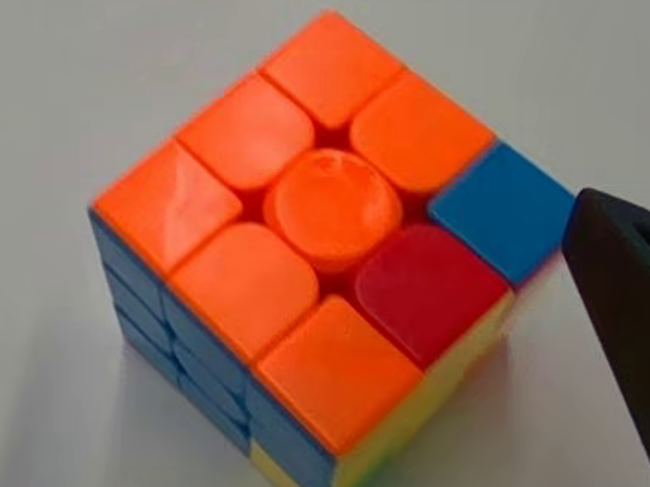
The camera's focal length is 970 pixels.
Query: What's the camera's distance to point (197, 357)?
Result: Approx. 159 mm.
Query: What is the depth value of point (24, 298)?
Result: Approx. 202 mm.
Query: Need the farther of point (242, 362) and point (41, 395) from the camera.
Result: Point (41, 395).
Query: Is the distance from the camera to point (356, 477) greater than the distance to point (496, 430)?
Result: No.
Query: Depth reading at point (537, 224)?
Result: Approx. 151 mm.
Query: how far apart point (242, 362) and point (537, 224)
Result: Approx. 48 mm.
